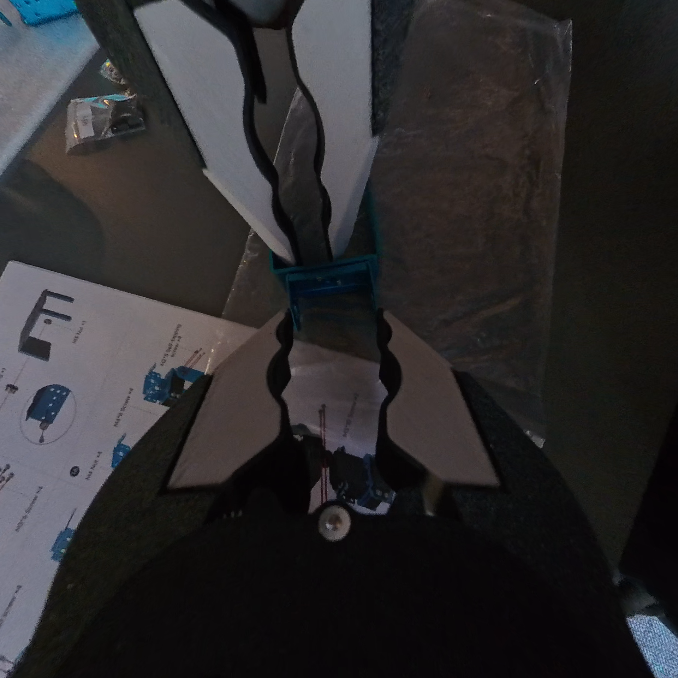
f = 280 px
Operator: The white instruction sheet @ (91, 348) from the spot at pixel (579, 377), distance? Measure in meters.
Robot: 0.269 metres
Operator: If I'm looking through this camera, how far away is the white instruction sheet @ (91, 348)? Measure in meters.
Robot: 0.169 metres
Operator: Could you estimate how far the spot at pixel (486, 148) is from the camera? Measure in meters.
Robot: 0.177 metres
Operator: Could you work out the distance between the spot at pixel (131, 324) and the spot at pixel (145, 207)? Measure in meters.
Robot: 0.080 metres
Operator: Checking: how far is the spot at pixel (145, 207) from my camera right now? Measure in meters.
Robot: 0.189 metres
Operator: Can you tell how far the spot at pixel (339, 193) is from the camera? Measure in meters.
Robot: 0.120 metres
